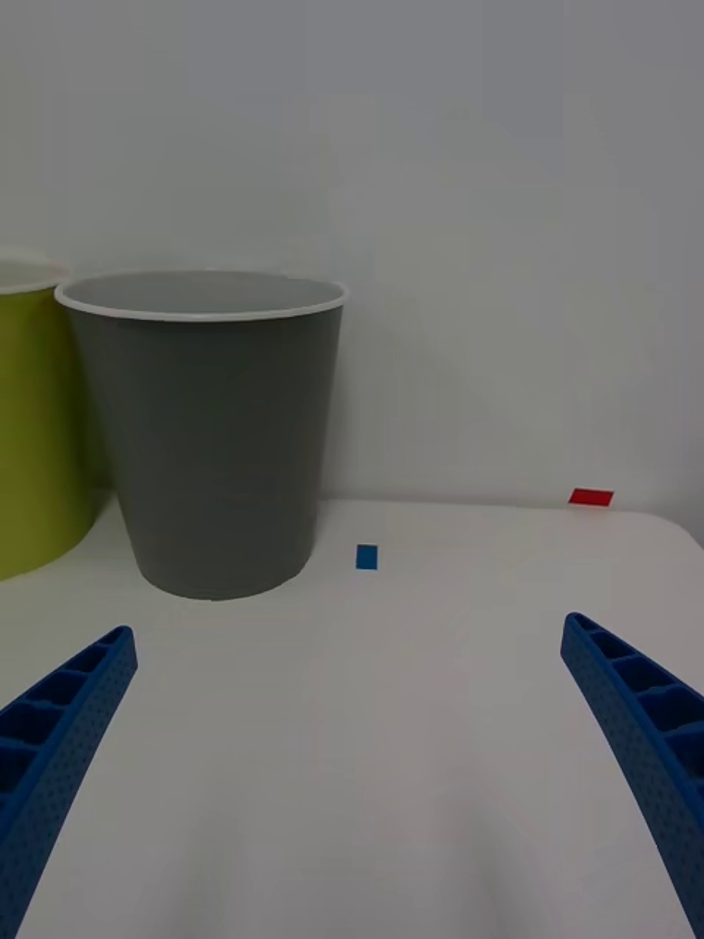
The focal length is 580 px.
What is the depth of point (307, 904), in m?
0.27
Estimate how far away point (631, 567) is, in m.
0.52
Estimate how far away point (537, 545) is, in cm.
54.9
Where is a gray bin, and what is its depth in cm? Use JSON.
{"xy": [219, 439], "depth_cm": 38.1}
